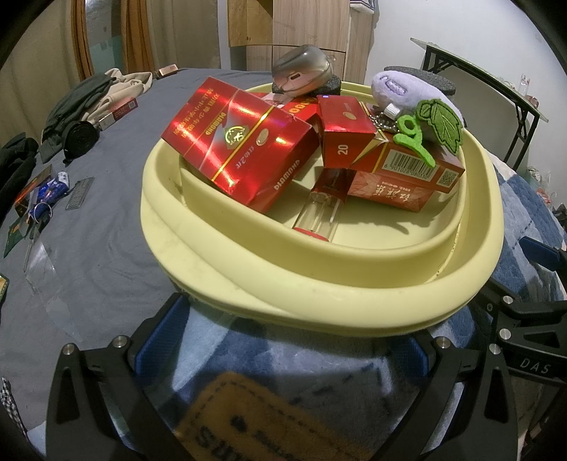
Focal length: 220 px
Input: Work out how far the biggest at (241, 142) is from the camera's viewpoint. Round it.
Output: 10 centimeters
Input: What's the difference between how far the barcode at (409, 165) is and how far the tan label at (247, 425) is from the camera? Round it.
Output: 3 centimeters
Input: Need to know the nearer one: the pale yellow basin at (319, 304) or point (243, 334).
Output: the pale yellow basin at (319, 304)
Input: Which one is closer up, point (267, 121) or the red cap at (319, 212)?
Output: point (267, 121)
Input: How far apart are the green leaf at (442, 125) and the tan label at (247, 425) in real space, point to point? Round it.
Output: 17 centimeters
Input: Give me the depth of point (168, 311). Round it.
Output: 8 centimeters
